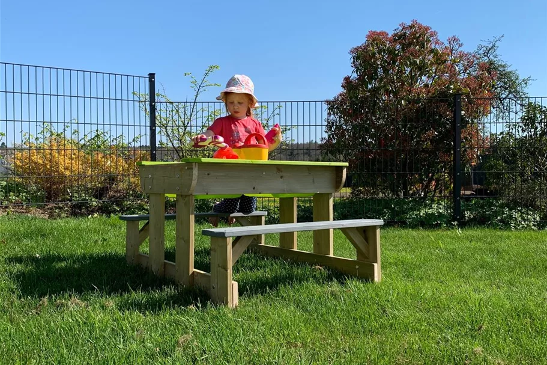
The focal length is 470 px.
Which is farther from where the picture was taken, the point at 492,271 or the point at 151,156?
the point at 151,156

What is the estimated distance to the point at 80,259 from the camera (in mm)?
3922

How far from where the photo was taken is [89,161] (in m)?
7.35

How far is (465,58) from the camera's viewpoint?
8.55 m

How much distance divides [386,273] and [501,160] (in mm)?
4366

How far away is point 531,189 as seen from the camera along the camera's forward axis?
22.7ft

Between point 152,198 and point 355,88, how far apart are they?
533 cm

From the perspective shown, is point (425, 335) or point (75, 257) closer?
point (425, 335)

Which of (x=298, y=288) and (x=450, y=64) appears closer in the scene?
(x=298, y=288)

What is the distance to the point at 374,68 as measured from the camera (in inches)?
310

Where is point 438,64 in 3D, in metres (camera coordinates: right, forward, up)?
(2.79, 7.96, 2.00)

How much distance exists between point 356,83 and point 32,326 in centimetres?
673

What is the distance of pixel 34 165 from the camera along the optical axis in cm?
727

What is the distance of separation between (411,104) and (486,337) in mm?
5533

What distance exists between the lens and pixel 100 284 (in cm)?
315

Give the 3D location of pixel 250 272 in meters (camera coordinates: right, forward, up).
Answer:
(-0.18, 3.56, -0.68)

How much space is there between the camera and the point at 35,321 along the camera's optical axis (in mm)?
2369

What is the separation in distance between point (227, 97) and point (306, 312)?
199cm

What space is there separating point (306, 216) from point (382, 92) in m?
2.47

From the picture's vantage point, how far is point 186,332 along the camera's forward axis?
7.33 feet

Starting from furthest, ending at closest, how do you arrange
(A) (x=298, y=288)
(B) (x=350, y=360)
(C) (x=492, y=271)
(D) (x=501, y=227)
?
(D) (x=501, y=227) > (C) (x=492, y=271) > (A) (x=298, y=288) > (B) (x=350, y=360)

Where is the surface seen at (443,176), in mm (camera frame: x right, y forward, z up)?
(2606, 7234, 92)

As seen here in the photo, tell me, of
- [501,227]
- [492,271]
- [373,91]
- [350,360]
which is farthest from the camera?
[373,91]
